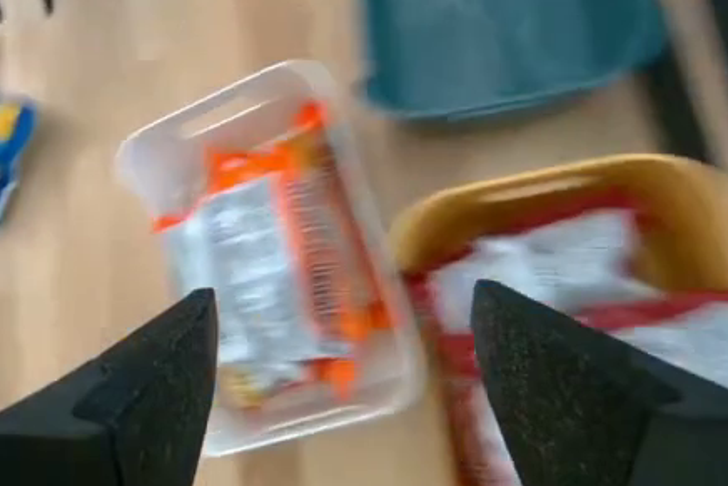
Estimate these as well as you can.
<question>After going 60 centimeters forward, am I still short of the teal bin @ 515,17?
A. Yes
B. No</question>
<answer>B</answer>
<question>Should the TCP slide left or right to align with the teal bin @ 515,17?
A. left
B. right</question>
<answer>B</answer>
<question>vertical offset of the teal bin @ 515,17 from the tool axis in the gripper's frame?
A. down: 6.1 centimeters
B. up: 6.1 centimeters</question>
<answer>B</answer>
